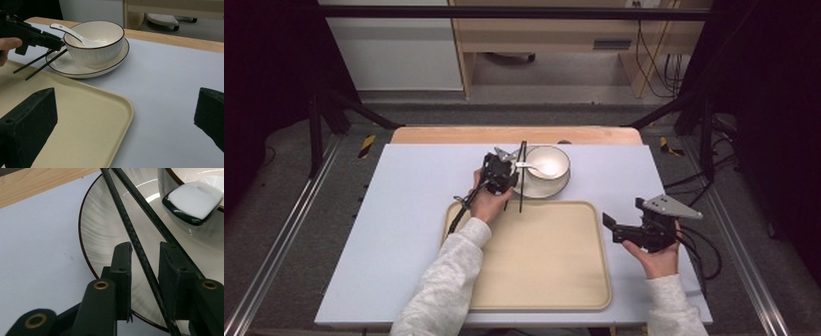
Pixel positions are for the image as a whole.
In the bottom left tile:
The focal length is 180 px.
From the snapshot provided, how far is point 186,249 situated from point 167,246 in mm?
62

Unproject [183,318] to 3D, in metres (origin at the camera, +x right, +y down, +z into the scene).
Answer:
(0.030, 0.028, 0.074)

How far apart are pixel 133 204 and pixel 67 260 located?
0.079 meters

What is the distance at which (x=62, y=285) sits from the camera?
5.76 inches

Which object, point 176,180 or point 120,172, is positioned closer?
point 176,180

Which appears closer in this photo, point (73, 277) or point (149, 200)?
point (73, 277)

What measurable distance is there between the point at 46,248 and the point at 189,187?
135mm

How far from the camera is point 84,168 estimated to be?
0.256 m

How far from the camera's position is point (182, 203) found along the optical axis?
61mm

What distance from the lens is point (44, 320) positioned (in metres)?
0.059

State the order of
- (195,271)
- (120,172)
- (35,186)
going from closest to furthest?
(195,271) → (120,172) → (35,186)

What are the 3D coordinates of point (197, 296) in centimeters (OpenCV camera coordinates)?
(3.2, 1.6, 6.5)

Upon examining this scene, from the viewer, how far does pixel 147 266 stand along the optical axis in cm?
8.9

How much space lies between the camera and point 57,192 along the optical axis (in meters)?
0.203

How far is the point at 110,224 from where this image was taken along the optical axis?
15.8cm

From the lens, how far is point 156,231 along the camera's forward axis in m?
0.154

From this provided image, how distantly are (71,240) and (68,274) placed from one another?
1.35 inches

